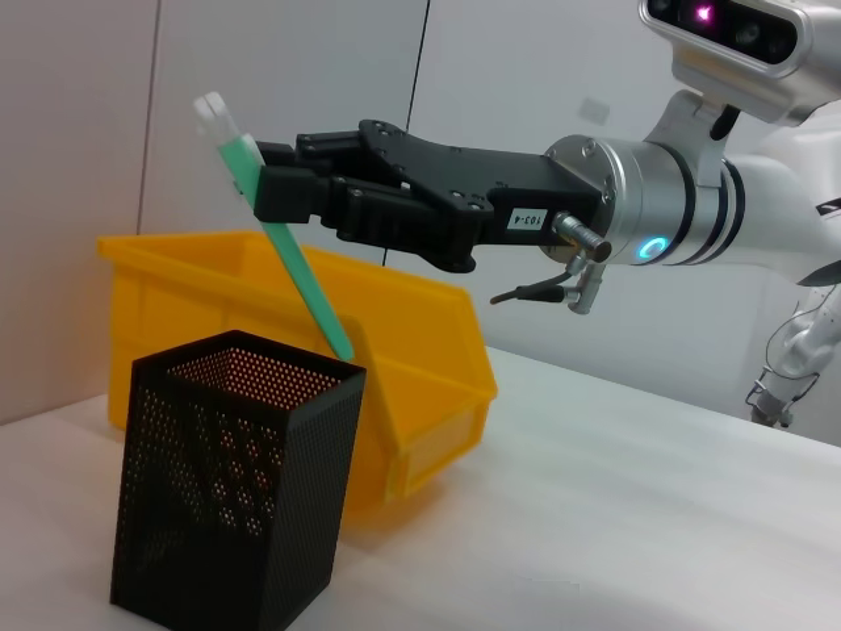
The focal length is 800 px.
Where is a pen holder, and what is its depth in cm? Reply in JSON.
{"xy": [241, 434], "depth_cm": 30.1}
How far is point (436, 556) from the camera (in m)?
0.42
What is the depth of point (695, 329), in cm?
81.5
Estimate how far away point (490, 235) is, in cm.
30.0
